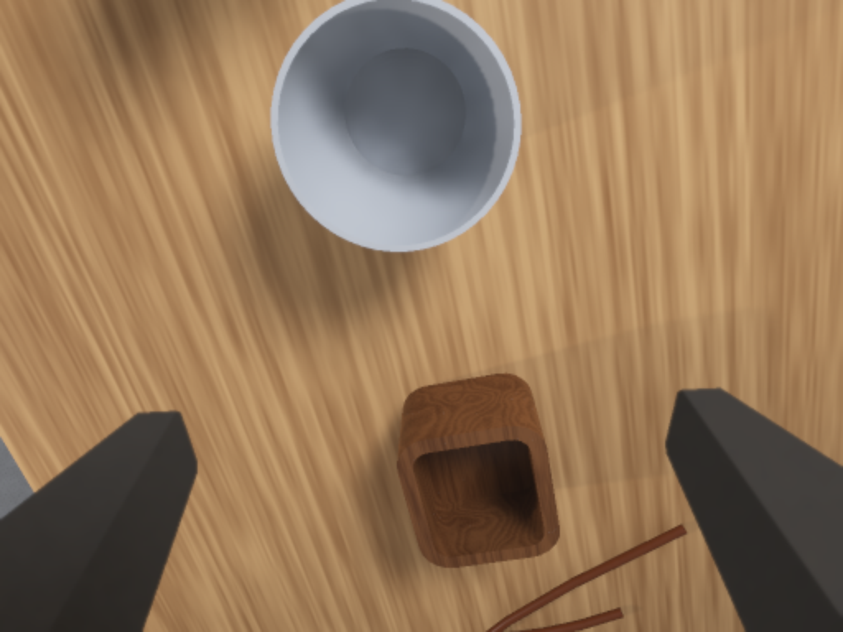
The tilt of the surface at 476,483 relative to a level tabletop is 0°.
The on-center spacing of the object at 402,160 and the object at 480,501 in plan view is 16 cm.
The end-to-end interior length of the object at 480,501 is 6 cm.
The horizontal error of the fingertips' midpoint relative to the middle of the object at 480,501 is 13 cm.
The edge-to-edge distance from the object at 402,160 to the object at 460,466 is 9 cm.
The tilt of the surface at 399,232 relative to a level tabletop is 81°.
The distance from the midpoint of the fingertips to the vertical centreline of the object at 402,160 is 4 cm.
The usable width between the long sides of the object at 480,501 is 5 cm.
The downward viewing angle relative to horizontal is 66°.
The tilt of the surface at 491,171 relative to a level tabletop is 80°.
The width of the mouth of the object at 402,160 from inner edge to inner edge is 7 cm.
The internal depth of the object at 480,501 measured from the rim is 4 cm.
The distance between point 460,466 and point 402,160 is 16 cm.
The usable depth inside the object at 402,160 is 6 cm.
